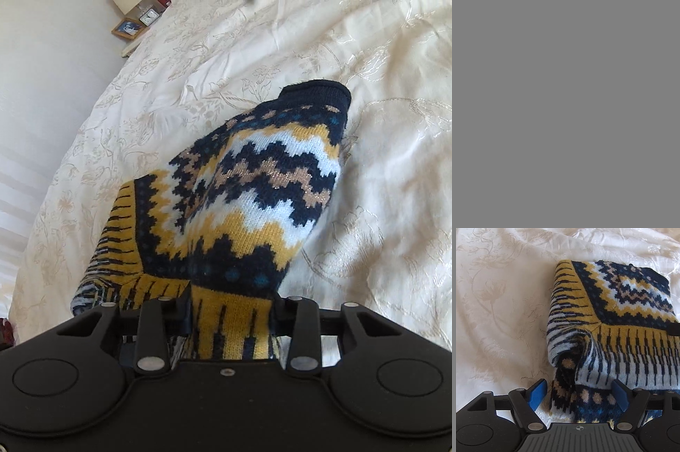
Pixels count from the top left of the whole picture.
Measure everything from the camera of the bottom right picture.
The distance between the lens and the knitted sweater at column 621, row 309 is 8 inches.
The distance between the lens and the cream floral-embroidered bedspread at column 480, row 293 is 7 inches.
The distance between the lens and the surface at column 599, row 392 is 6 inches.
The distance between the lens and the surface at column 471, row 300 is 7 inches.
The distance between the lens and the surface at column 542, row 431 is 2 inches.
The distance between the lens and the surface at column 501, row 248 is 9 inches.
